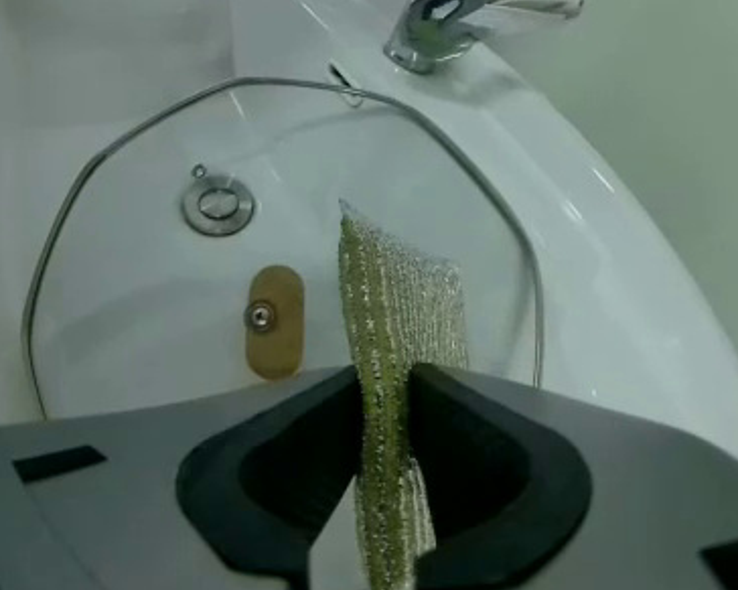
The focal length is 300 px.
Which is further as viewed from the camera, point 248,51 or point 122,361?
point 248,51

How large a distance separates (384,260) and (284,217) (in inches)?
7.43

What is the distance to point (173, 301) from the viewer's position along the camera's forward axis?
0.702 ft

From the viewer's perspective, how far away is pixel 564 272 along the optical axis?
17.8cm

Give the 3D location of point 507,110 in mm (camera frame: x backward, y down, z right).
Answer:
(-202, -145, 114)

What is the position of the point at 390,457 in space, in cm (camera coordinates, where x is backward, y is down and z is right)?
(-11.5, 6.1, 0.7)

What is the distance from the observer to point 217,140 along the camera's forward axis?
0.896 feet

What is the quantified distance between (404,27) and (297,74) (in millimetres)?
107

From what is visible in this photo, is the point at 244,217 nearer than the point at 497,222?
No

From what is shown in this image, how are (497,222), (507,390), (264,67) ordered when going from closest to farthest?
(507,390) < (497,222) < (264,67)

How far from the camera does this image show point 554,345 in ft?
0.532

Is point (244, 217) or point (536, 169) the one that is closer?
point (536, 169)

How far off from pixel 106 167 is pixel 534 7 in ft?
1.174

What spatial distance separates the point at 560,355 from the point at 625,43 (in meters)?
0.340

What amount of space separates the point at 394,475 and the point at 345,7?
371 millimetres

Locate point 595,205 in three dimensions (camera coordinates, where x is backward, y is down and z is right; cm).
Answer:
(-19.1, -6.0, 17.3)

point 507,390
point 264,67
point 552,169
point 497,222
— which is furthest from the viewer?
point 264,67

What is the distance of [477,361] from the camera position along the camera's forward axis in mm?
212

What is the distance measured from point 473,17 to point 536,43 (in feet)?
0.783

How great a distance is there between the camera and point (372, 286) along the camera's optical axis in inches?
4.33

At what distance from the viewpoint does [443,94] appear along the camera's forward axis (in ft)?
0.668

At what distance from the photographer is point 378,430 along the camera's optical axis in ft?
0.364

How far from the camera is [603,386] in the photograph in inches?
6.91
